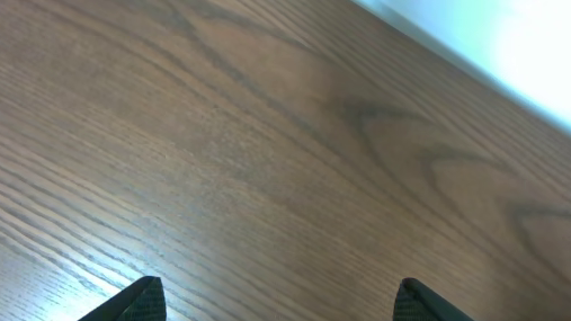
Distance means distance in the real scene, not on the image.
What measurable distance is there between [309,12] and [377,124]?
0.129 m

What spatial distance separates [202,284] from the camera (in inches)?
12.85

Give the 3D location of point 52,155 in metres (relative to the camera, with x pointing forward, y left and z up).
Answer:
(0.314, 0.204, 0.004)

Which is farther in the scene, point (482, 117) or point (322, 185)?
point (482, 117)

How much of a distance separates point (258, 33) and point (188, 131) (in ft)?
0.379

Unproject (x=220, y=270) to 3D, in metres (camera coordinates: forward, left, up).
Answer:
(0.330, 0.060, -0.101)

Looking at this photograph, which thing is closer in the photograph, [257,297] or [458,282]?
[257,297]

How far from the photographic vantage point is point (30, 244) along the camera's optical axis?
1.002 ft

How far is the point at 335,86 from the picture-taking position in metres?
0.361

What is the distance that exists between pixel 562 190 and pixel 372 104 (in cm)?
23.0

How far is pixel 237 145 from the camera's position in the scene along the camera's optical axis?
1.118ft

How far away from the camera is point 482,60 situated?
1.249 feet

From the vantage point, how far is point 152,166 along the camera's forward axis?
1.072 ft

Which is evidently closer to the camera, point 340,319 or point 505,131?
point 340,319

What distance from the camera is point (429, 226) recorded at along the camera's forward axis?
366mm

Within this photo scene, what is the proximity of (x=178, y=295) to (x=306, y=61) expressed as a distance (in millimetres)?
249

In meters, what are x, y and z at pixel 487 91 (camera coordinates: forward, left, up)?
(0.388, -0.211, 0.072)

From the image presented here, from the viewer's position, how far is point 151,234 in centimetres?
32.2

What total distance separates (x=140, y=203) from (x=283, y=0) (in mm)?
235

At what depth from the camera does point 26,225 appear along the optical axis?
0.306 meters
